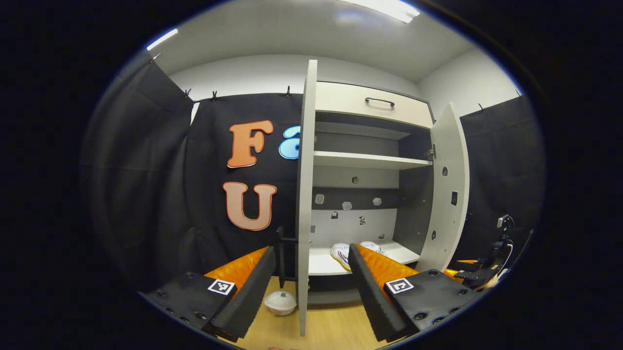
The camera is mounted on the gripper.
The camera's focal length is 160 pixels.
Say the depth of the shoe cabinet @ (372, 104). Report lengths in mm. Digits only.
473
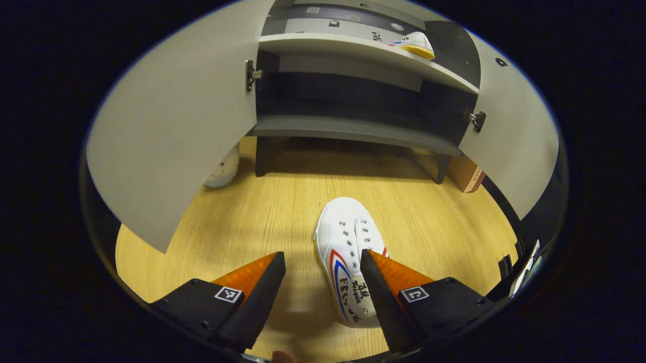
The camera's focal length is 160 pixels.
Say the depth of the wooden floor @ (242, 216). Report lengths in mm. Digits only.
254
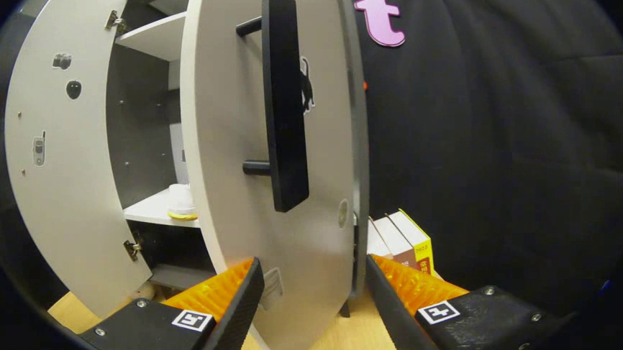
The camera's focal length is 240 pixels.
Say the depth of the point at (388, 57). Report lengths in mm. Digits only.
653
